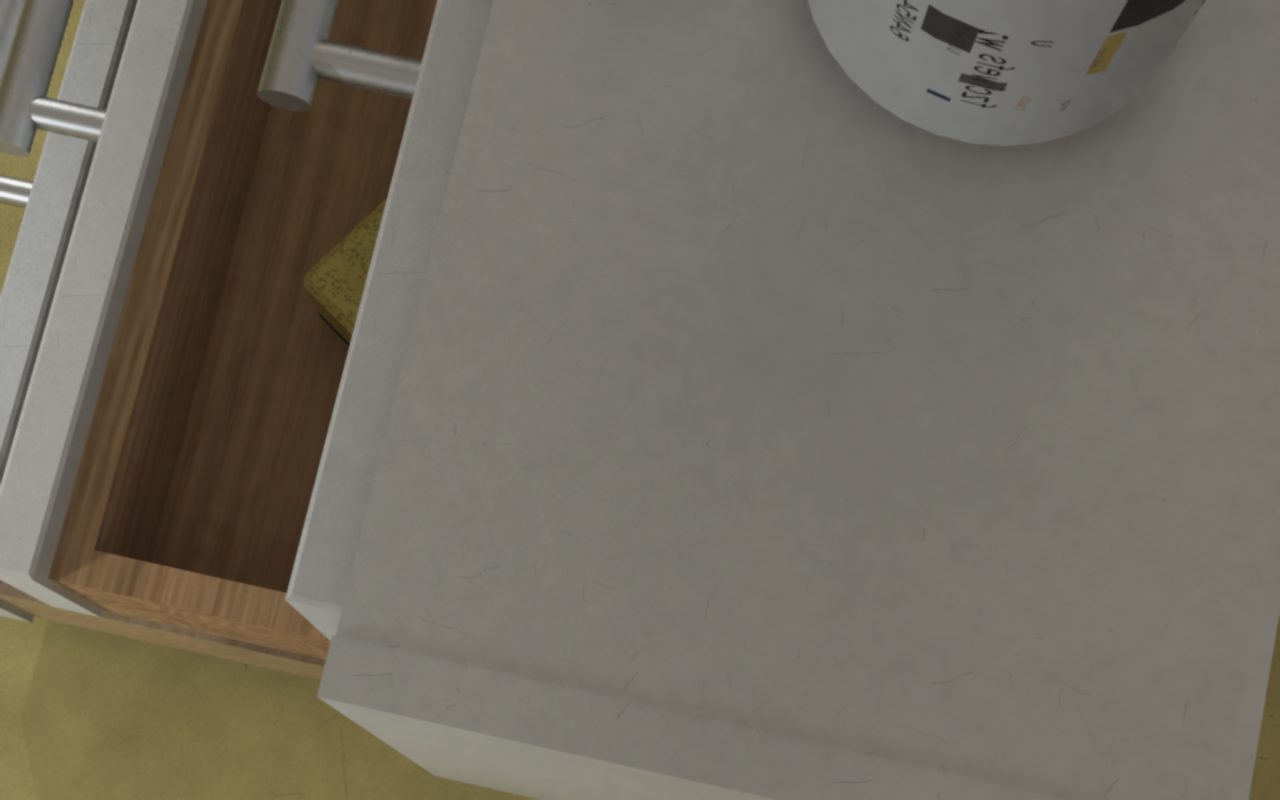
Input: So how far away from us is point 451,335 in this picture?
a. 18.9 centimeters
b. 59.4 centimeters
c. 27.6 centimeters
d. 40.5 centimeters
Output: d
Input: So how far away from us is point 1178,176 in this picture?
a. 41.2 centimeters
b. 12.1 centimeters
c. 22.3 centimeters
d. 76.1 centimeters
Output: a
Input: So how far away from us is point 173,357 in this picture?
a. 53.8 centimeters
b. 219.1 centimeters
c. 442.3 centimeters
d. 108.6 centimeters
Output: a
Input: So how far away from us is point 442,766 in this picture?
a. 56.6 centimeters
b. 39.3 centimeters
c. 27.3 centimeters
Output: a
